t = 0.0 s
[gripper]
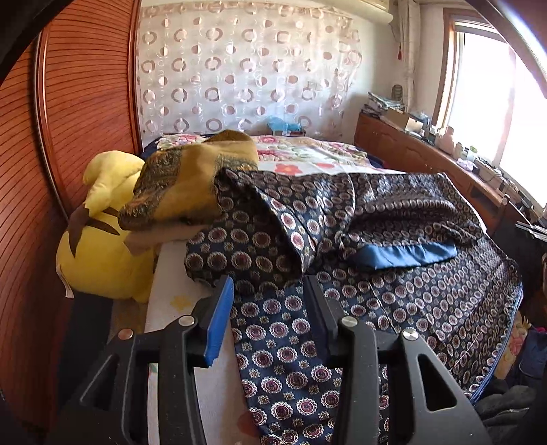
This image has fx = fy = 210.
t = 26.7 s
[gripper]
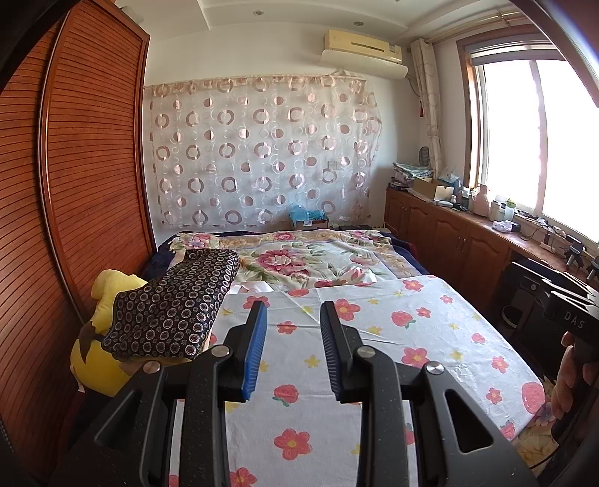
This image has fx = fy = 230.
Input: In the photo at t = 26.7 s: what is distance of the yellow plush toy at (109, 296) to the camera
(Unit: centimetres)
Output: 41.1 centimeters
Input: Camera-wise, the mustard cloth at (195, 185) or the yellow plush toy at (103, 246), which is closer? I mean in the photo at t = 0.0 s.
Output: the mustard cloth
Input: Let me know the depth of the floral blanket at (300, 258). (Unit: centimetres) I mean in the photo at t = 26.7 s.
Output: 113.0 centimeters
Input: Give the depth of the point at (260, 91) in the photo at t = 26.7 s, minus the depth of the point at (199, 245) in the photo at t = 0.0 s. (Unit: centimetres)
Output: 140.9 centimeters
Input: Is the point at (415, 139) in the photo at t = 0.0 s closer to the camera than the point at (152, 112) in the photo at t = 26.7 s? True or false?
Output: true
